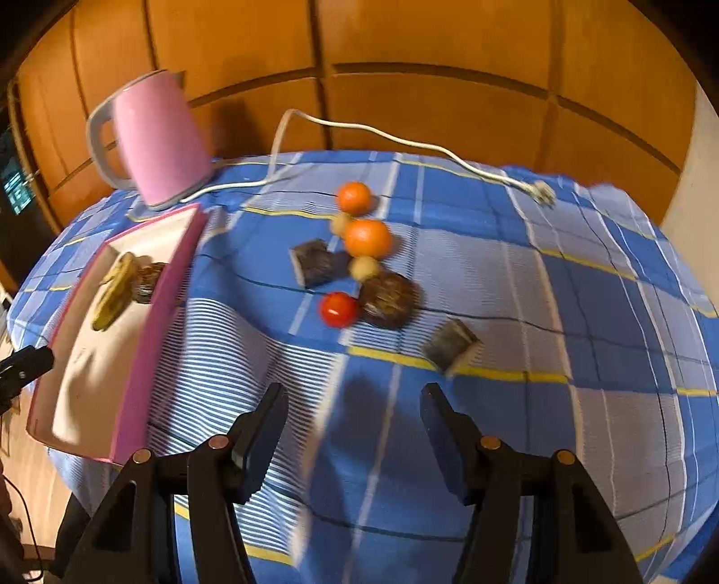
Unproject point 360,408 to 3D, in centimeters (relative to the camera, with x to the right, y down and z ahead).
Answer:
(0.4, 5.7, 15.9)

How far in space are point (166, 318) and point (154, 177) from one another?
29.9 cm

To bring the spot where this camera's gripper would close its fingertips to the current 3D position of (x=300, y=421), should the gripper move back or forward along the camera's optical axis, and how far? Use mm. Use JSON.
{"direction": "forward", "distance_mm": 24}

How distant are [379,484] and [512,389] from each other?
0.105m

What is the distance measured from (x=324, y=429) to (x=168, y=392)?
0.392ft

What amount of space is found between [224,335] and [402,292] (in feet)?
0.406

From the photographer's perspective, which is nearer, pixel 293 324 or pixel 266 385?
pixel 266 385

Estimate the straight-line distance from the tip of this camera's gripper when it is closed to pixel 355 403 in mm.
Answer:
37

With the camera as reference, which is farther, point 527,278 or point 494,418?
point 527,278

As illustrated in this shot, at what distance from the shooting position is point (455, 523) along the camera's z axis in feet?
0.357

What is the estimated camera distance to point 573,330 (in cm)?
18.1

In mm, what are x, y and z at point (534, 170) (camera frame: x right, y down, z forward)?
(322, -255, 365)

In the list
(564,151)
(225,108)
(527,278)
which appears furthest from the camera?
(225,108)

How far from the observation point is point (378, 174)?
0.343m

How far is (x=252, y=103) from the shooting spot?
1.249 ft

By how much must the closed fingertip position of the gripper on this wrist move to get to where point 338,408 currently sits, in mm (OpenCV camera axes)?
(-10, 20, 31)

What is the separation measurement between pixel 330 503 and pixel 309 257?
16.7cm

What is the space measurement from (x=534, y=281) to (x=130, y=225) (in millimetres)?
583

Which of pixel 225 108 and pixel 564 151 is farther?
pixel 225 108

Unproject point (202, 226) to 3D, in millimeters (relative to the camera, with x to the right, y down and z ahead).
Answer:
(-173, -100, 273)

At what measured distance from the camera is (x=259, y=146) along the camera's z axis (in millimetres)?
456

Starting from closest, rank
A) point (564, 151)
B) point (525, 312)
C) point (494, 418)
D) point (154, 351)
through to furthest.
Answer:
point (494, 418) → point (154, 351) → point (525, 312) → point (564, 151)

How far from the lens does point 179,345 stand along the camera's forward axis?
19.1 cm

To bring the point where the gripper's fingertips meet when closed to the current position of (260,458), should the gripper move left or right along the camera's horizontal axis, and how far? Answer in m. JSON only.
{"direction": "left", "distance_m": 0.031}

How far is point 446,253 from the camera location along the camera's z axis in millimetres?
245

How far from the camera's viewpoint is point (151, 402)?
156mm

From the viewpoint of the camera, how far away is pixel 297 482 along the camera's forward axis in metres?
0.113
